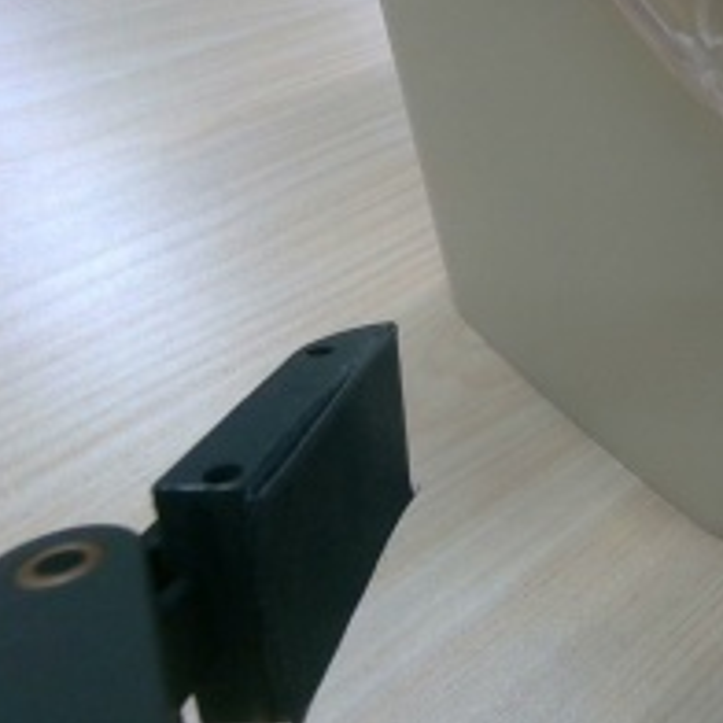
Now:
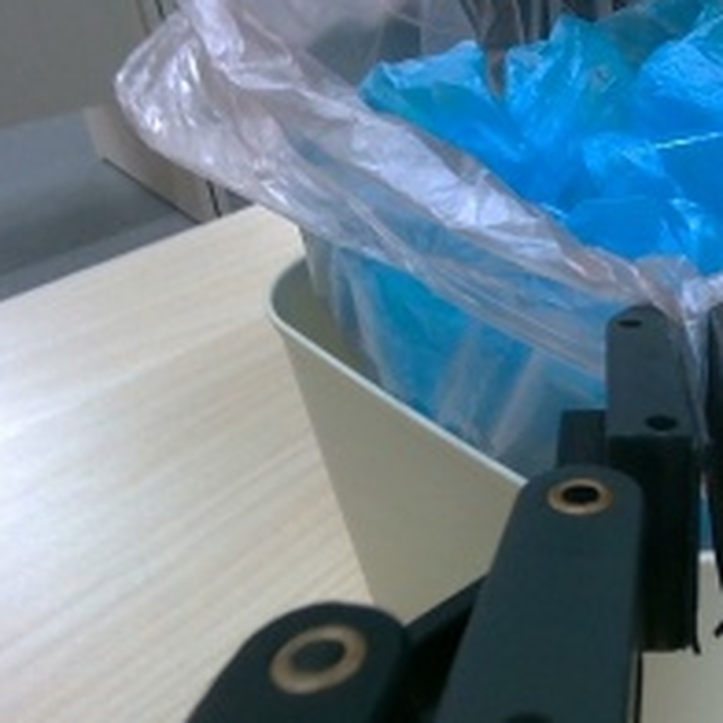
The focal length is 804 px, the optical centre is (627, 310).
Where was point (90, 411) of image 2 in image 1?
[153, 76]
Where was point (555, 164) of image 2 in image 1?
out of view
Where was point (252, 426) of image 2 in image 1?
[326, 103]
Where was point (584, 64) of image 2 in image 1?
out of view
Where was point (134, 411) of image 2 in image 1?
[200, 79]
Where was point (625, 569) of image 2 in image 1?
on the gripper
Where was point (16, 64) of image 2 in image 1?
out of view
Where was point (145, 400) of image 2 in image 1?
[212, 71]
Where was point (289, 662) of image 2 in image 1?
on the gripper
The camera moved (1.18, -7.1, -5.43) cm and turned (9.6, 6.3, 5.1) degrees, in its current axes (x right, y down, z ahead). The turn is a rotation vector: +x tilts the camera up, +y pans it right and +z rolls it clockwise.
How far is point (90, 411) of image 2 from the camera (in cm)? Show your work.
Match in image 1: (153, 76)
Lens distortion: small
Without the rotation = (153, 76) rotated by (-9.6, -6.3, -5.1) degrees = (28, 253)
Shift in y = 253 - 411 = -158 px
Pixels from centre = 253 - 310 = -57 px
Depth = (focal length * move down - pixels from centre * move ahead) / shift = (804 * (-7.1) - (-57) * (-5.43)) / (-158) = (-5708.4 - 309.51) / (-158) = -6017.91 / (-158) = 38.1 cm
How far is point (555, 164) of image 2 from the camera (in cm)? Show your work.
Match in image 1: out of view, so can't triangulate
Depth by eye ~ 20.1 cm
